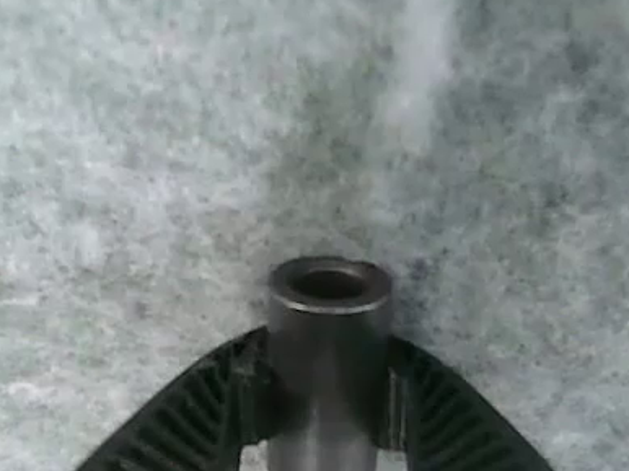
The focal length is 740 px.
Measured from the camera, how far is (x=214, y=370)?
0.114 metres

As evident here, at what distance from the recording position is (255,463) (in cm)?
13.7

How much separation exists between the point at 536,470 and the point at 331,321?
33 millimetres

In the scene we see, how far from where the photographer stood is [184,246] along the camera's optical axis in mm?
122

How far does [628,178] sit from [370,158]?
3.9 cm

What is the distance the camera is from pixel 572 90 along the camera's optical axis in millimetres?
106

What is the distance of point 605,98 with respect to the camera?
10.6 cm

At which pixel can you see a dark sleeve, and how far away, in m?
(325, 409), 0.111 m

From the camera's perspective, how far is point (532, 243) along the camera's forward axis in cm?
11.6

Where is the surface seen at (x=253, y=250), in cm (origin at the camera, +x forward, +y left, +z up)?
(12.1, 1.0, -0.2)

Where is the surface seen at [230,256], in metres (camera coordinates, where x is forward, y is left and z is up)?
(0.122, 0.014, -0.003)

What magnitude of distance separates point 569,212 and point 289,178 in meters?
0.044

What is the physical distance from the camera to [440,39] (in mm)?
104

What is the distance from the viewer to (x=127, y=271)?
0.124 m

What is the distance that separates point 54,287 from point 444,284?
2.57 inches
